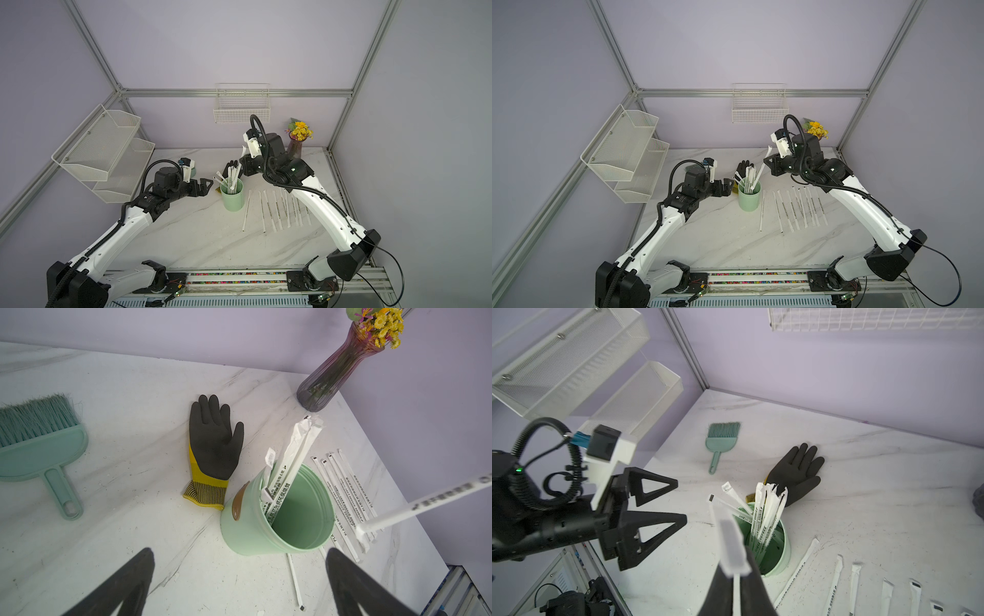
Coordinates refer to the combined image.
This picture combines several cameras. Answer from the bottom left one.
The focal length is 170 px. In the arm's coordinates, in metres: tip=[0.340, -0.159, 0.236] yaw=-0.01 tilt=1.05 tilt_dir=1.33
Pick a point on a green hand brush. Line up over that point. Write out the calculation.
Green hand brush: pixel (40, 436)
Spot straight below the gripper: (190, 565)
Offset right in the picture ≈ -0.244 m
Offset up in the picture ≈ 0.154 m
Picture right, in the arm's axes = (cos(yaw), sin(yaw)) = (cos(-0.01), sin(-0.01)) = (1.000, -0.010)
Picture up, in the arm's axes = (-sin(yaw), cos(yaw)) = (0.010, 1.000)
Move = offset right · picture right + offset up · picture up = -0.244 · (1.000, -0.010) + 0.154 · (0.010, 1.000) = (-0.242, 0.156) m
Goal = tip + move = (0.340, -0.159) + (-0.242, 0.156) = (0.098, -0.003) m
Length of the move = √((-0.242)² + 0.156²) = 0.288 m
Lined up before the move (within 0.02 m)? 0.288 ≥ 0.02, so no
